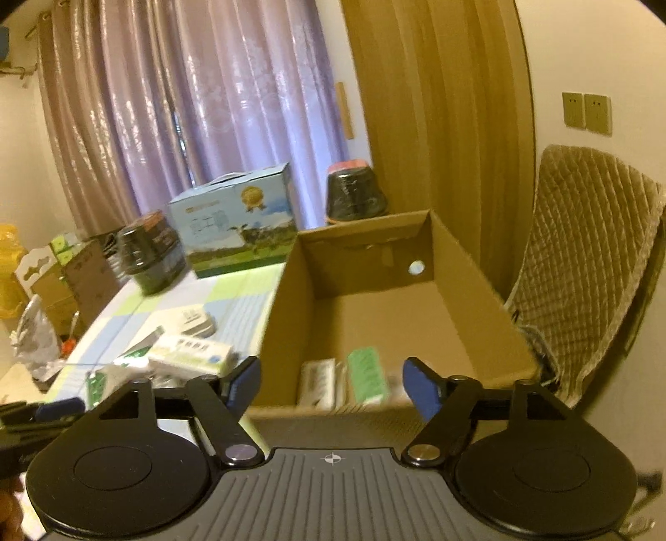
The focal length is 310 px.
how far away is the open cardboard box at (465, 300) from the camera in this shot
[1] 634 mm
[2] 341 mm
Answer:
2
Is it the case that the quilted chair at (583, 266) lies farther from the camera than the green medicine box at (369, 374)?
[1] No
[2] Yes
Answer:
2
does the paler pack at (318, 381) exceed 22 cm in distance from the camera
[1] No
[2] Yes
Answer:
2
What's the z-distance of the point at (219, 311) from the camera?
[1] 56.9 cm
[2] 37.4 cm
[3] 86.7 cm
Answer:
1
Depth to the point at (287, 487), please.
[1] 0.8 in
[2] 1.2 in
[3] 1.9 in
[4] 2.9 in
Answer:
3
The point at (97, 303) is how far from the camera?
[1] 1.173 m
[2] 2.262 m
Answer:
1
